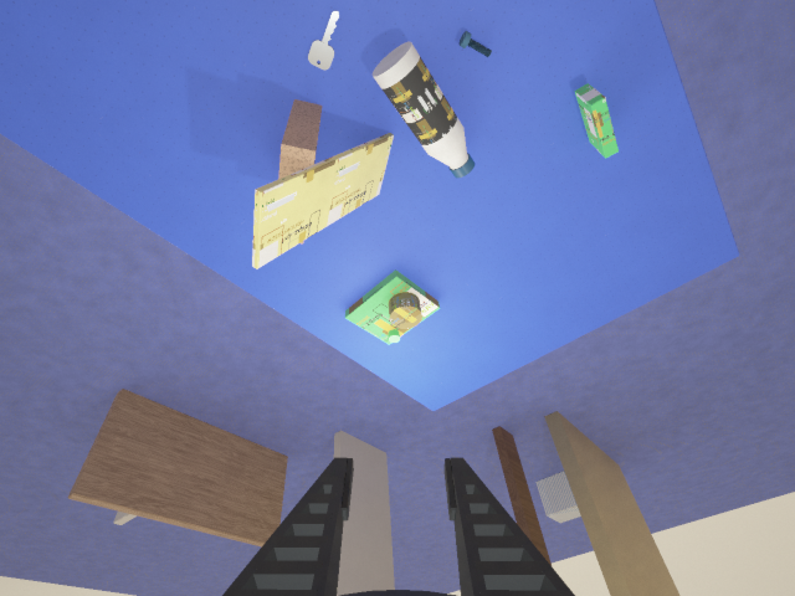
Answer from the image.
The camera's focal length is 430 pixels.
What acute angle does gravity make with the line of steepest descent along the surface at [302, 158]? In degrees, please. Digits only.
90
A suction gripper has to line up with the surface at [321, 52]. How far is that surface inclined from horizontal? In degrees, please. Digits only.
0
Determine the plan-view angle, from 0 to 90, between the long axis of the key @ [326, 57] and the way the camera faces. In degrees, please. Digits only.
32
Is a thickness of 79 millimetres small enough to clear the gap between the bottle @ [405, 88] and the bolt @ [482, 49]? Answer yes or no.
No
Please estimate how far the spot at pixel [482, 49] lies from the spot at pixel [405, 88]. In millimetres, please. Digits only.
99
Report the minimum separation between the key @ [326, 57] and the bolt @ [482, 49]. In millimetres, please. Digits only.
129
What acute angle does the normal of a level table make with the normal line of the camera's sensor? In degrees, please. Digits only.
43
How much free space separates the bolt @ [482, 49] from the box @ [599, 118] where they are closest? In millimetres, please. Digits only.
118
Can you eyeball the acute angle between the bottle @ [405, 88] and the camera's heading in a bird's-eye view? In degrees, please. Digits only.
31
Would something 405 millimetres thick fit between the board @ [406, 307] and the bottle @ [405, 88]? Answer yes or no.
No
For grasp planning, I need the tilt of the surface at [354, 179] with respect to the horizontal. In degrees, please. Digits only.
56
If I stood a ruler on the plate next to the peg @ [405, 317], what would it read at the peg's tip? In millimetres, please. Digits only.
33
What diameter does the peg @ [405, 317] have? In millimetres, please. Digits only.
52
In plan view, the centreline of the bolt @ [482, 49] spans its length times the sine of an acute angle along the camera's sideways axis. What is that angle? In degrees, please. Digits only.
59
